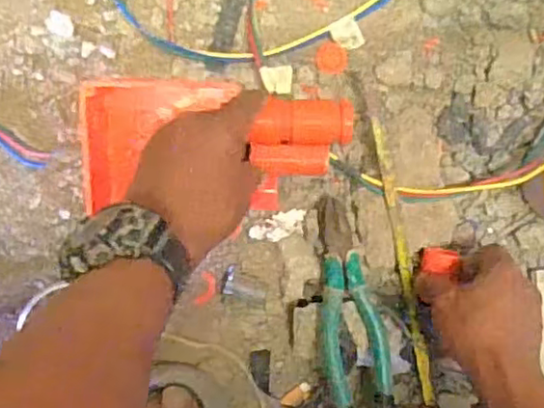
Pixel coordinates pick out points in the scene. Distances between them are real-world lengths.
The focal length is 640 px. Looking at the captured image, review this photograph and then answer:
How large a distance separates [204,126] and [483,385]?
0.835 feet

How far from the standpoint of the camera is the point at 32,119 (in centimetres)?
56.6

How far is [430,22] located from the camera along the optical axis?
1.942 feet

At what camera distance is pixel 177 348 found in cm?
57.8

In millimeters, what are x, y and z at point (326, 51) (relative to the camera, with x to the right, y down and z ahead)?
(49, -138, 577)

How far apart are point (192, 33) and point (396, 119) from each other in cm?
19.9

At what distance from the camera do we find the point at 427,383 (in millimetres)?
581

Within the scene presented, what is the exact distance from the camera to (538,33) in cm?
59.6

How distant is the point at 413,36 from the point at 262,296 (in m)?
0.28

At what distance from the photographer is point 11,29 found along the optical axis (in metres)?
0.56

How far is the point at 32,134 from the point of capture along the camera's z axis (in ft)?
1.86

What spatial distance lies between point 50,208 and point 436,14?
393mm

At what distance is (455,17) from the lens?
1.944 feet

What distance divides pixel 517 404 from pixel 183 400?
29.9cm

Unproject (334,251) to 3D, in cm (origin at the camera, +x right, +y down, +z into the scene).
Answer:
(5.4, 4.1, 55.0)

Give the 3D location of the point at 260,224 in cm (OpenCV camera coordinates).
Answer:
(-1.0, 1.8, 57.4)

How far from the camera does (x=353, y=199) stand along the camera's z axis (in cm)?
58.2

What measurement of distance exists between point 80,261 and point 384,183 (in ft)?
0.95
